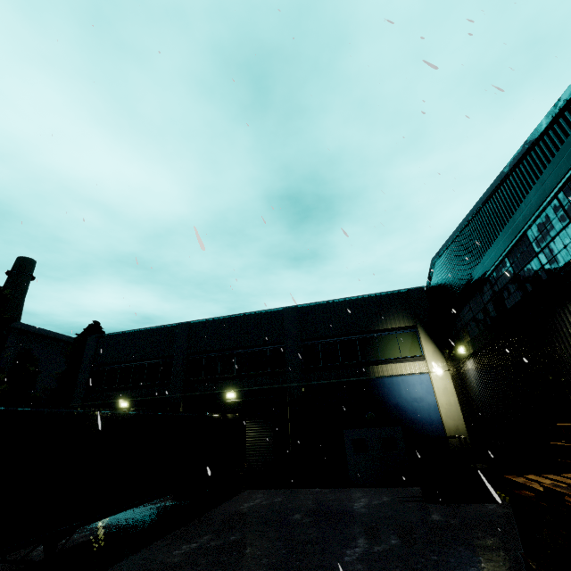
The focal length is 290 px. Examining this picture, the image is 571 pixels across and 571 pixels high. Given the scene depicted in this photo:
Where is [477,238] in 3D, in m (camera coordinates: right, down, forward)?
(6.89, -1.68, 10.23)

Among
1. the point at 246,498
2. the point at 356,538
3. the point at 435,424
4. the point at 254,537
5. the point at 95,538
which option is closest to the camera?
the point at 356,538

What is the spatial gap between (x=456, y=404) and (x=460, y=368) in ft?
6.66

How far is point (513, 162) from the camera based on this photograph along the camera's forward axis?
24.2 ft

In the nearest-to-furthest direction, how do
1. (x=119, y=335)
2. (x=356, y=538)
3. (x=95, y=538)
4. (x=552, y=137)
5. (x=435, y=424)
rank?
(x=552, y=137), (x=356, y=538), (x=95, y=538), (x=435, y=424), (x=119, y=335)

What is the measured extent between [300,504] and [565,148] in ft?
46.9

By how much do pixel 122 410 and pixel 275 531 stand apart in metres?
6.08

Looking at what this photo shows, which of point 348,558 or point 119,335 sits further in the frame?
point 119,335

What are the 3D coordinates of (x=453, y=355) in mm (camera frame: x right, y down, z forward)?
(8781, 3657, 14906)

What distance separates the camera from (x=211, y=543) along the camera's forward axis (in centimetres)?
834

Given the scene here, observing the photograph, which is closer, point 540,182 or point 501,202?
point 540,182

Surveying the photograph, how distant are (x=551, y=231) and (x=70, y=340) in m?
50.3

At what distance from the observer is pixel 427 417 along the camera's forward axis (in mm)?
14828

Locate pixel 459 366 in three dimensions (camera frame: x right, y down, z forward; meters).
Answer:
(8.70, 4.03, 14.23)

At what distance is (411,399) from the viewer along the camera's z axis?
50.4ft

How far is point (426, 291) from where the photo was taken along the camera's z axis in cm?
1759

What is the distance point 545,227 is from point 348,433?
13.1 m

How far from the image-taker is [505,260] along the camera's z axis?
9.00m

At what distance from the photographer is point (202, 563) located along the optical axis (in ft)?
23.4

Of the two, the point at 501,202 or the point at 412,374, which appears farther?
the point at 412,374

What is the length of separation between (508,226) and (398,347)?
9981mm

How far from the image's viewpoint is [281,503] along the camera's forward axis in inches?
480

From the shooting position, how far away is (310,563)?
22.3 ft
